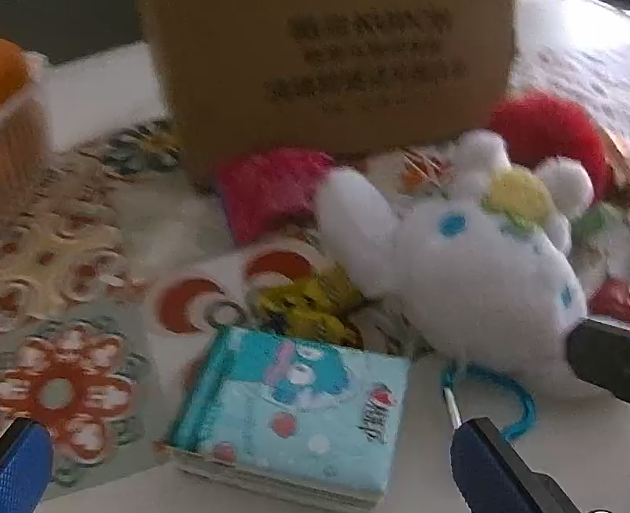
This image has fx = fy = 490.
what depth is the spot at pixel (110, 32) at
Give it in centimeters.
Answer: 57.6
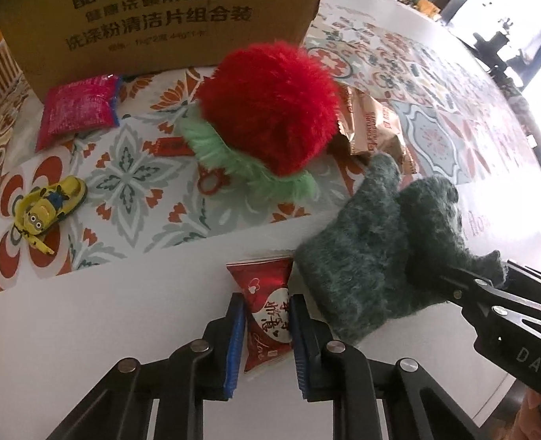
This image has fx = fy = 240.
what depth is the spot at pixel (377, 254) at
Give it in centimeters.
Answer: 11.5
